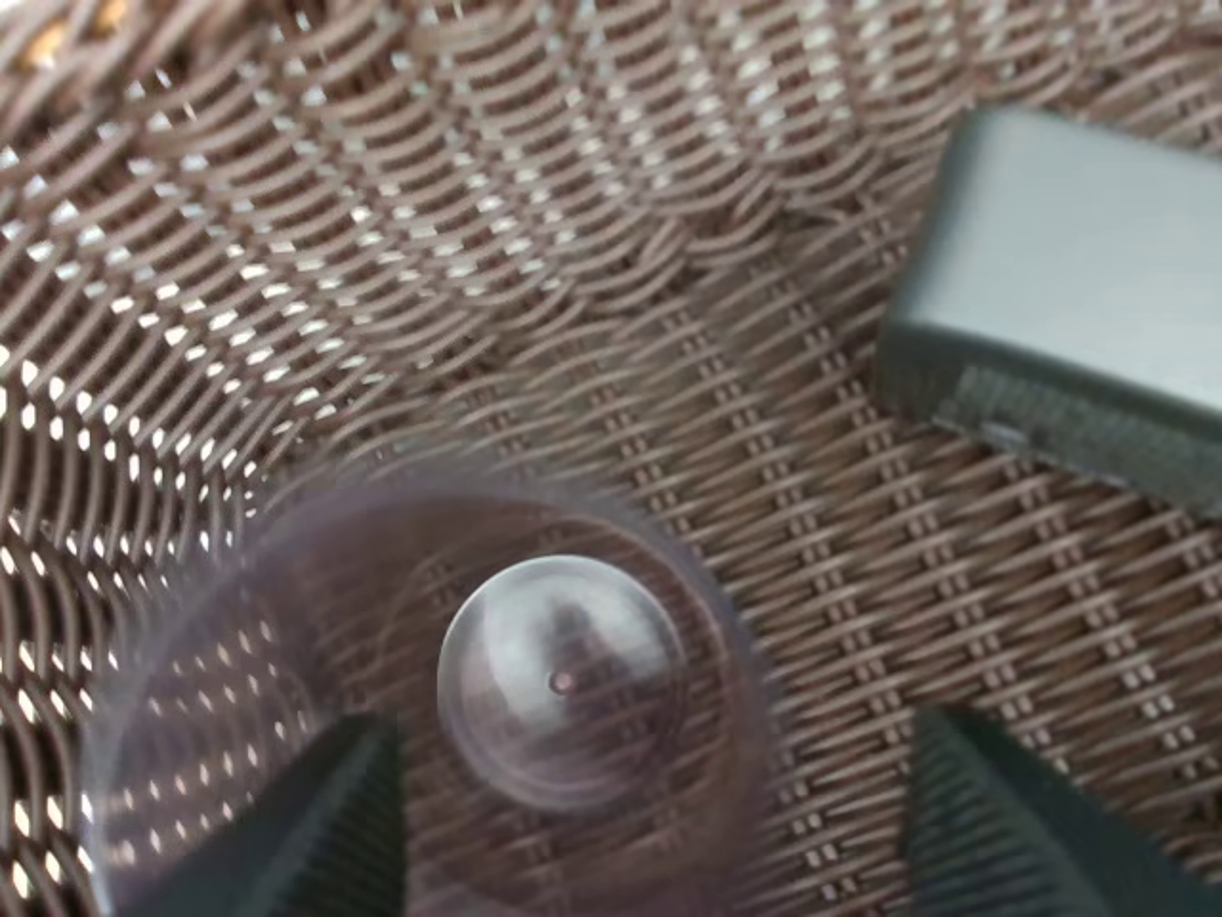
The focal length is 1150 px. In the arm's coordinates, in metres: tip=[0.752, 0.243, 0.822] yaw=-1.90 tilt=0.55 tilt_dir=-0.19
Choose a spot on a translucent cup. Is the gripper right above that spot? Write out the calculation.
Translucent cup: pixel (554, 669)
Spot straight below the gripper: (682, 702)
Offset right in the image ≈ -0.023 m
Offset up in the image ≈ 0.007 m
Image right, in the arm's axes = (cos(yaw), sin(yaw)) = (cos(-1.90), sin(-1.90)) = (-0.323, -0.946)
Image up, in the arm's axes = (-sin(yaw), cos(yaw)) = (0.946, -0.323)
Move = offset right × image right + offset up × image up = -0.023 × (-0.323, -0.946) + 0.007 × (0.946, -0.323) = (0.014, 0.019) m
New position = tip + move = (0.752, 0.243) + (0.014, 0.019) = (0.766, 0.262) m
Length of the move = √(0.014² + 0.019²) = 0.024 m
Lined up (within 0.02 m)? 0.024 ≥ 0.02, so no
